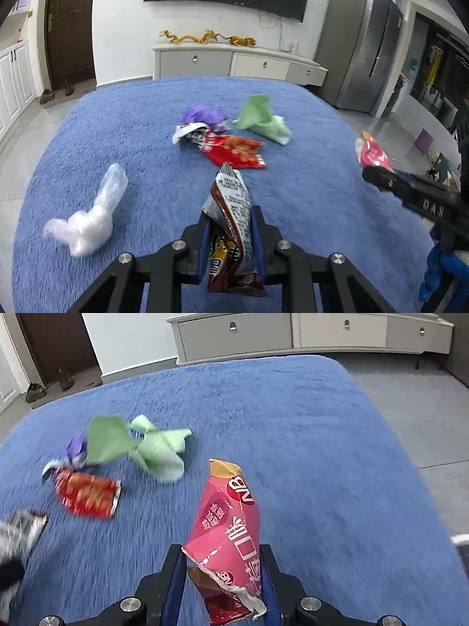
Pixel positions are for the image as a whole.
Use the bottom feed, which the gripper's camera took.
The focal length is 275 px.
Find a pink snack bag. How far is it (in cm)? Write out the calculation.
Pixel: (231, 530)
Edge pixels: (183, 545), (258, 538)
Apparent span = √((258 - 183)² + (545 - 538)²) = 75 px
True span ≈ 3.1 cm
Depth = focal length × true span / apparent span = 275 × 3.1 / 75 = 11.4 cm
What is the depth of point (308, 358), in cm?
37.4
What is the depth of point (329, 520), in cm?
17.9
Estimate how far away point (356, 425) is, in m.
0.25
